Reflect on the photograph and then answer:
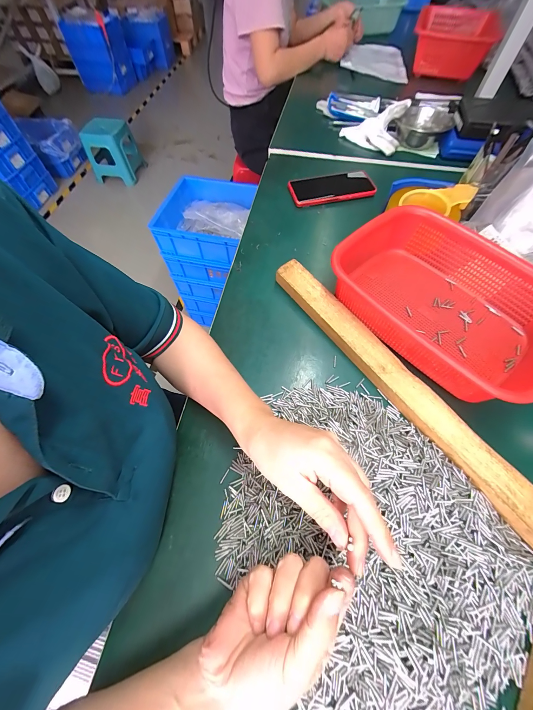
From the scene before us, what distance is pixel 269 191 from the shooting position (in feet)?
1.749

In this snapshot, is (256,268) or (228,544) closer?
(228,544)

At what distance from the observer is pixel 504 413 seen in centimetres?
39.1

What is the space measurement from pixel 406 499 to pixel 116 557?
265mm

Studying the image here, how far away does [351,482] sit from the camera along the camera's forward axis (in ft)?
0.614

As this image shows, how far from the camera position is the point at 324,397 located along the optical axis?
1.122 feet

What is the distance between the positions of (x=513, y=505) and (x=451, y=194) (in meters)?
0.454

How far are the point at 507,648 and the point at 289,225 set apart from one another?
1.936 ft

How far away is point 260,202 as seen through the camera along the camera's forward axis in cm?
51.8

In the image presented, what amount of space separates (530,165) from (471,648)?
580 mm

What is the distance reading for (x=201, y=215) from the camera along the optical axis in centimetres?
86.6

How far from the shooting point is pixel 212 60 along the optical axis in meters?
0.982

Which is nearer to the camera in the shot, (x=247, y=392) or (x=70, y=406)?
(x=70, y=406)

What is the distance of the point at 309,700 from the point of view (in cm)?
22.2

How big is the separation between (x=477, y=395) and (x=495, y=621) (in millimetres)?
211

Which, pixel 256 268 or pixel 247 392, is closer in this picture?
pixel 247 392

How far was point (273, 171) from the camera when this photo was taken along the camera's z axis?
58.0cm

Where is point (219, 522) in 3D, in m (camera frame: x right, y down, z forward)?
(-0.050, 0.176, 0.283)

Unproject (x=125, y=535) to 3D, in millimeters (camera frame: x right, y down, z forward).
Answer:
(-110, 140, 208)

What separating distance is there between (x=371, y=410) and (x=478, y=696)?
0.246 metres

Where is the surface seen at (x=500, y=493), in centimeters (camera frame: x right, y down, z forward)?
(24.0, 14.2, 27.5)

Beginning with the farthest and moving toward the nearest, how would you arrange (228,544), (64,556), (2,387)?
(228,544), (64,556), (2,387)

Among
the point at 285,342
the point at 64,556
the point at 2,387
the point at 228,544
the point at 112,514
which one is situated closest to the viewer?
the point at 2,387
